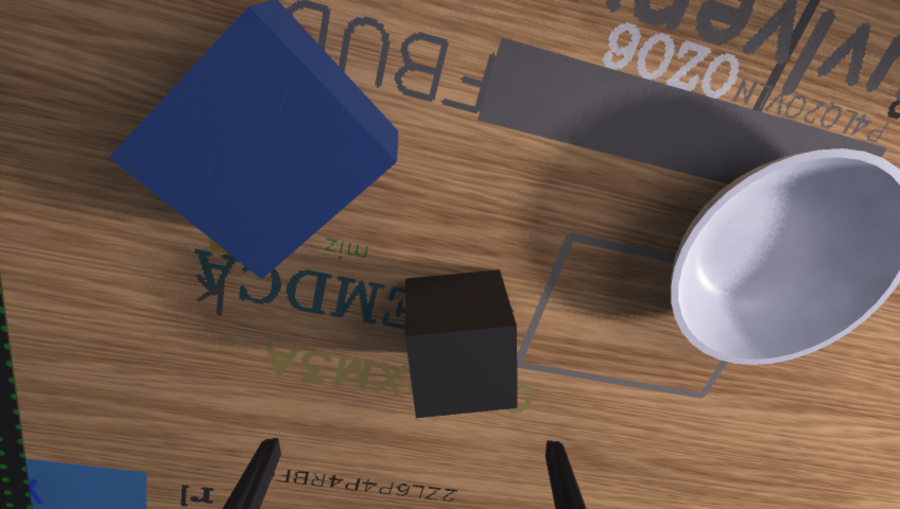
Looking down the gripper's axis, how far ahead of the tips is the block near column 461, row 344?
66 millimetres
Looking down the gripper's axis, how far ahead of the tips is the bowl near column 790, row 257?
113 millimetres
Looking down the gripper's axis, how far ahead of the tips is the block near column 261, row 140?
62 millimetres
